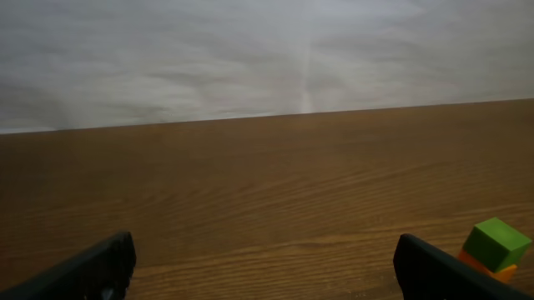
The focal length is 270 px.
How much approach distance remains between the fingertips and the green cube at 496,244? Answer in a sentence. Depth-wise, along the approach, the green cube at 496,244 lies in front of the fingers by 8.8 cm.
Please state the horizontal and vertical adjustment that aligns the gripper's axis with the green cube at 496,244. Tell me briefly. It's 18.0 cm right and 8.3 cm down.
